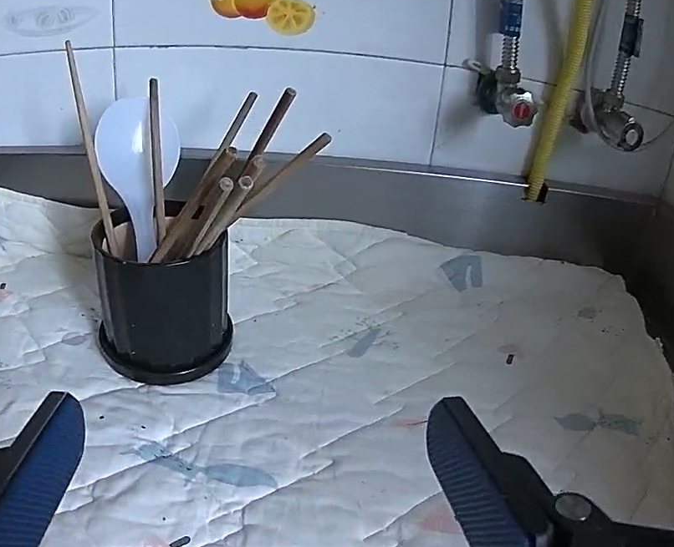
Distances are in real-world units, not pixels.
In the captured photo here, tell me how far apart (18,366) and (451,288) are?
0.419 metres

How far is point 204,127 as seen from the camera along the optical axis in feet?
1.644

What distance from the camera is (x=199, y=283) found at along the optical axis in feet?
1.165

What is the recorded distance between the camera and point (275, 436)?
0.356 metres

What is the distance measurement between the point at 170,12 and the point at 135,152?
16.3 centimetres

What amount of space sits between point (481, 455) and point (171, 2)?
0.484 meters

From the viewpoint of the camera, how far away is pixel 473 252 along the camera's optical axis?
55.0cm

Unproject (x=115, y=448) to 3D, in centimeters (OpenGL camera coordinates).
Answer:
(-15.0, -12.5, -31.9)

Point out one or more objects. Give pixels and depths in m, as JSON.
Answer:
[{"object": "black ribbed utensil holder", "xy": [164, 304], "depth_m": 0.346}, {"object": "quilted cloth", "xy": [250, 483], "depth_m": 0.316}, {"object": "white spoon", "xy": [135, 166], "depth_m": 0.385}]

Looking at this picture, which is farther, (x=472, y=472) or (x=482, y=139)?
(x=482, y=139)

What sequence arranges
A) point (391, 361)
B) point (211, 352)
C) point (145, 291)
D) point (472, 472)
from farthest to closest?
point (391, 361) → point (211, 352) → point (145, 291) → point (472, 472)

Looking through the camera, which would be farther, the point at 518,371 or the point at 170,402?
the point at 518,371

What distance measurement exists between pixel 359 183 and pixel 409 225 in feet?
0.238

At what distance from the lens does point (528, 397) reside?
0.414m

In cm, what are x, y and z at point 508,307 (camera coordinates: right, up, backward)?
(18.0, -3.6, -51.6)

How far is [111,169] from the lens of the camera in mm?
380

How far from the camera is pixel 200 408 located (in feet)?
1.206

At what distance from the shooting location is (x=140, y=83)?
46.8 cm
